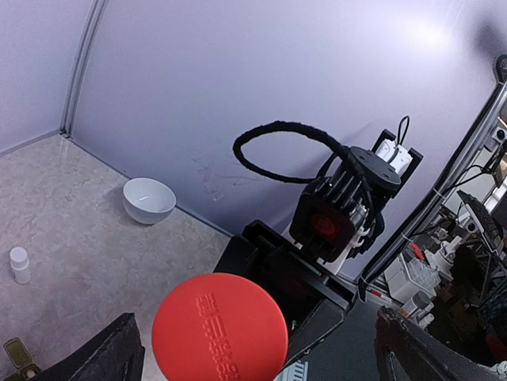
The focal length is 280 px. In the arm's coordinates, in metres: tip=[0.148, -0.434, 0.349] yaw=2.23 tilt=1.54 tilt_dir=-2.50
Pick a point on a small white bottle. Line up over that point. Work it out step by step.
Small white bottle: pixel (20, 262)
Going straight down, the gripper lands at: (257, 329)
Error right in the picture ≈ -0.249 m
Error up in the picture ≈ 0.160 m
Picture right, in the arm's axes = (cos(yaw), sin(yaw)) = (cos(2.23), sin(2.23)) = (-0.612, 0.790)
Picture up, in the arm's axes = (-sin(yaw), cos(yaw)) = (-0.790, -0.612)
Move = error right × picture right + error up × picture up = -0.249 × (-0.612, 0.790) + 0.160 × (-0.790, -0.612) = (0.026, -0.295) m
Goal = tip + move = (0.148, -0.434) + (0.026, -0.295) = (0.174, -0.729) m
Distance to move = √(0.026² + (-0.295)²) = 0.296 m
Already lined up (within 0.02 m)? 0.296 ≥ 0.02, so no
